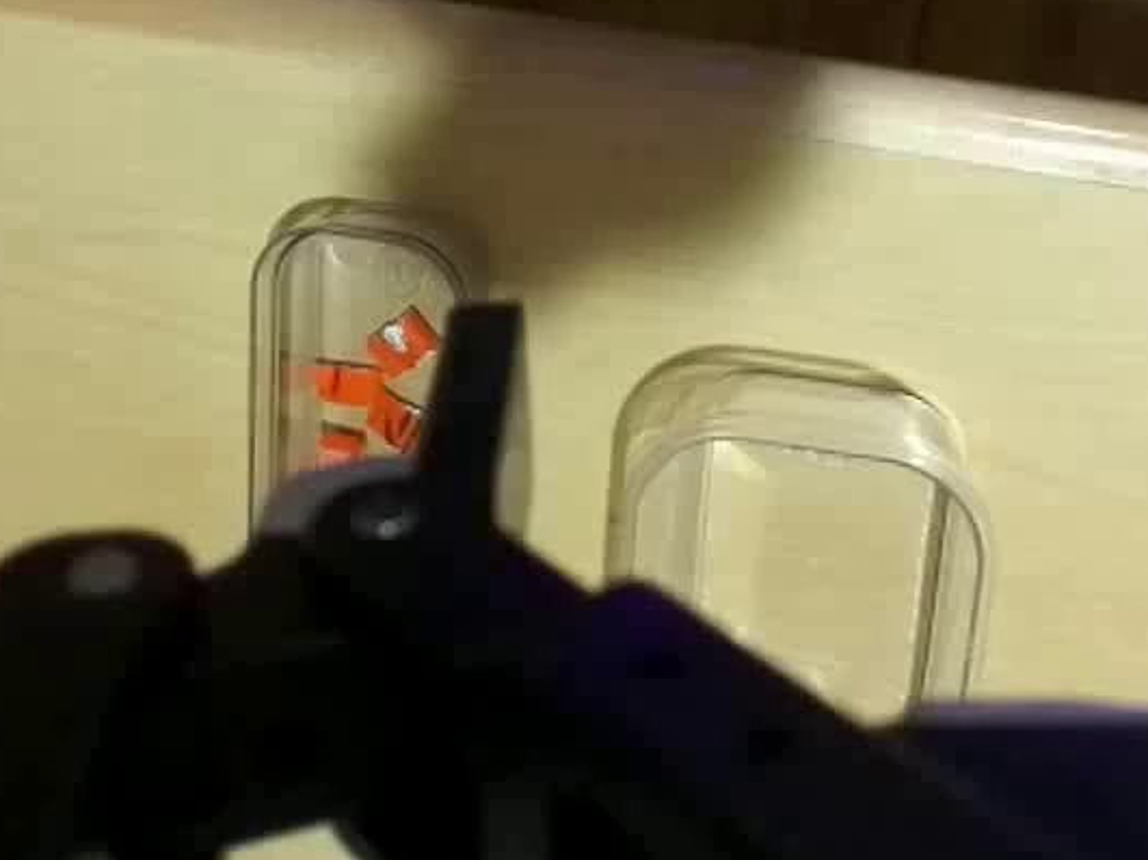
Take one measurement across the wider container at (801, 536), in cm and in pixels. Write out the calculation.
Actual size ≈ 15.2 cm
Edges: (606, 500), (987, 554)
Size in pixels = √((987 − 606)² + (554 − 500)²) = 385 px
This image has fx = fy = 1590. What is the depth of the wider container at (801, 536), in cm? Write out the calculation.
Distance from the camera = focal length × actual size / size in pixels = 1590 × 15.2 / 385 = 62.8 cm
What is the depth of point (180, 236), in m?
0.644
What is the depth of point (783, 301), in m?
0.603
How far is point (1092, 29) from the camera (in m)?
1.310
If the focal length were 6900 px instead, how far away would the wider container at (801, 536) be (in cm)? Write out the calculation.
Distance from the camera = focal length × actual size / size in pixels = 6900 × 15.2 / 385 = 272.4 cm
